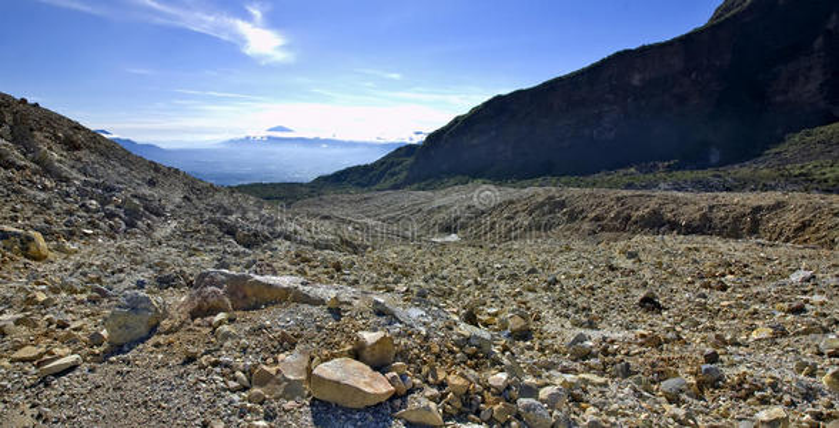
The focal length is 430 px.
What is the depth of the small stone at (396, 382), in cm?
396.9
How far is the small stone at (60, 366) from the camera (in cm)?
387.3
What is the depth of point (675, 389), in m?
4.742
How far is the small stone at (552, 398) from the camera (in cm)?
420.3
